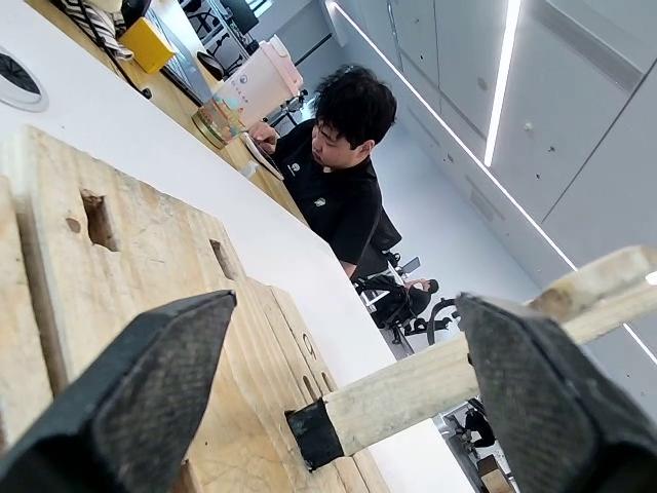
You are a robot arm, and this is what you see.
- Is the board at 134,268 set back farther from the camera than the surface at 318,355?
- no
- If I'm looking through this camera, how far away is the surface at 53,295? (Unit: mm) Reply in plain English.
- It's about 99 mm away.
- In this image, which is closer: the surface at 188,344 or the surface at 48,89? Reply in plain English.
- The surface at 188,344 is closer.
- Give me the range from the camera to the surface at 158,361. (Unit: mm) Reply in plain English.
- Its depth is about 61 mm.
